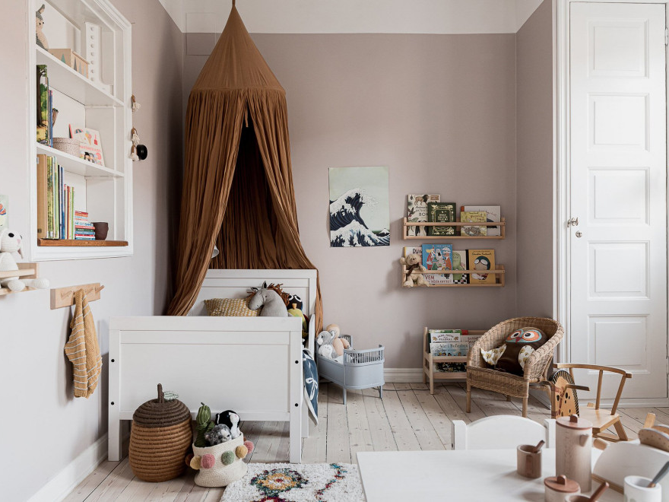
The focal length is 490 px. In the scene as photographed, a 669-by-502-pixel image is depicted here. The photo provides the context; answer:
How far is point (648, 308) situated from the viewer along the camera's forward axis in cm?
334

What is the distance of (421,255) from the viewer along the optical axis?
12.8ft

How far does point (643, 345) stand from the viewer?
334cm

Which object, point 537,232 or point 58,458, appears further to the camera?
point 537,232

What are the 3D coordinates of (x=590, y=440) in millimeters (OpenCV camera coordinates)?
(524, 388, 1011)

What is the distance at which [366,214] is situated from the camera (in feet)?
12.8

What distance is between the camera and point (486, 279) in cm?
390

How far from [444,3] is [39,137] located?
3.21 metres

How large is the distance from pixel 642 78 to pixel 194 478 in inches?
145

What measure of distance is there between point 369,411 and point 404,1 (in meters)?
3.14

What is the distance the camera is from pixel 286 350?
2425 mm

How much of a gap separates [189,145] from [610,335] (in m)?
3.15

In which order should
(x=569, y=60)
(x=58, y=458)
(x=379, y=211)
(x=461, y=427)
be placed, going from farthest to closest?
(x=379, y=211), (x=569, y=60), (x=58, y=458), (x=461, y=427)

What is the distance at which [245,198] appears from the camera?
146 inches

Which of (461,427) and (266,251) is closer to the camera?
(461,427)

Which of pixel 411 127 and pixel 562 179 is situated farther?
pixel 411 127

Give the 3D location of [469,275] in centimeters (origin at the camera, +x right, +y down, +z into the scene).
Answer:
(108, 20, 392)

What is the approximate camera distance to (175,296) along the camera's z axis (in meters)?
3.33

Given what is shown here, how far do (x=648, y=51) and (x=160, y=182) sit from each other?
3423mm

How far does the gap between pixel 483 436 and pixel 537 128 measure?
9.22 ft

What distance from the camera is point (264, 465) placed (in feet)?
7.86

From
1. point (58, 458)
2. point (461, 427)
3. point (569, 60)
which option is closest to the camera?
point (461, 427)

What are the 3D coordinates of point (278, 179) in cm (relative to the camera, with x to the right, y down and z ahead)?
(-39, -50, 340)
